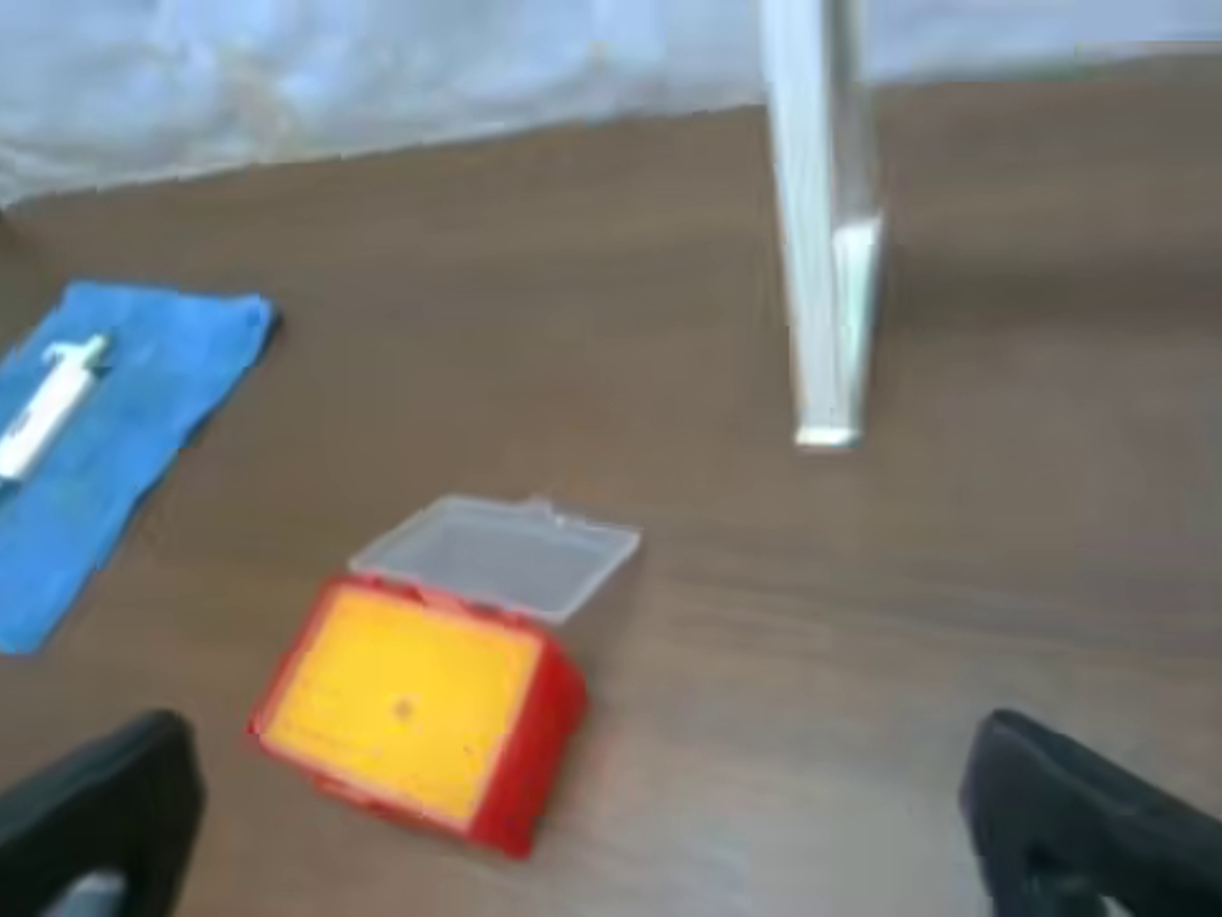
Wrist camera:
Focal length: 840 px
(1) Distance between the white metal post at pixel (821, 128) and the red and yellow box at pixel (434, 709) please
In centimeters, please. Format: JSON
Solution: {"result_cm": 27.5}
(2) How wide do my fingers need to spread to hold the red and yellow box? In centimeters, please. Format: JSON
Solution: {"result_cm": 9.0}
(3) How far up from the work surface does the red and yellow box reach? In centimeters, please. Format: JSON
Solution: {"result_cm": 5.8}
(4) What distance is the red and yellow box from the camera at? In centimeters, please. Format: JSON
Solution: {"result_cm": 34.3}
